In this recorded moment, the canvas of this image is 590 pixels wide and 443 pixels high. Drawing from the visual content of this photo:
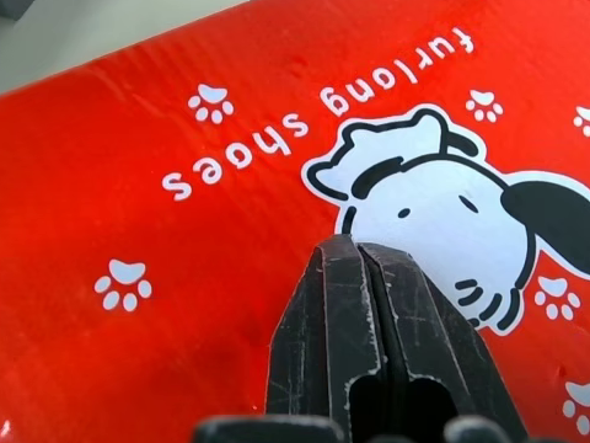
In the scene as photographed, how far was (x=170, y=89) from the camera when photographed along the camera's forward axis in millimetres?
131

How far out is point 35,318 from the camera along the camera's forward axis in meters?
0.101

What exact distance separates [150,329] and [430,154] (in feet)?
0.267

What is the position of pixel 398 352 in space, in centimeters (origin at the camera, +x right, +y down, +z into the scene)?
(1.4, 1.8, 6.4)

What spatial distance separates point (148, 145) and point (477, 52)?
10.2cm

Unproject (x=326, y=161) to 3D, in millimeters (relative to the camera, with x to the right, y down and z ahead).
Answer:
(8, -15, 124)

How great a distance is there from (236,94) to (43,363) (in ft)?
0.261

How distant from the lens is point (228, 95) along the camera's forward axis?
5.22 inches

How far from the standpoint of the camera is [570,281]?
0.113 m

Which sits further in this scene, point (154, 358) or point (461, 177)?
point (461, 177)

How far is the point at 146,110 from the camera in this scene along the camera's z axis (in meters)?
0.127

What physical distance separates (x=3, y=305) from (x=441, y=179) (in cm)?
10.4

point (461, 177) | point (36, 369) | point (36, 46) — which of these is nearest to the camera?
point (36, 369)

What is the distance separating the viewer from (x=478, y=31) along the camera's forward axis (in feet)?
0.498

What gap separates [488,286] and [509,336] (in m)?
0.012

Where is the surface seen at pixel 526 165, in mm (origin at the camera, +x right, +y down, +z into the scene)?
(63, -15, 128)

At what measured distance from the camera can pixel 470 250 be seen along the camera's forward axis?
0.374 feet

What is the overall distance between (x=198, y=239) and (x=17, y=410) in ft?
0.157

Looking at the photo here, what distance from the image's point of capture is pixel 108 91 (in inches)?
5.07

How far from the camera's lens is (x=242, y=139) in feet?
0.414

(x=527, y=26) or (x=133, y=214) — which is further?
(x=527, y=26)

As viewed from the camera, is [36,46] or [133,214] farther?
[36,46]

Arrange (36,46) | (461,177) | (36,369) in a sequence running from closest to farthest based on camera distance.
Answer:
(36,369)
(461,177)
(36,46)
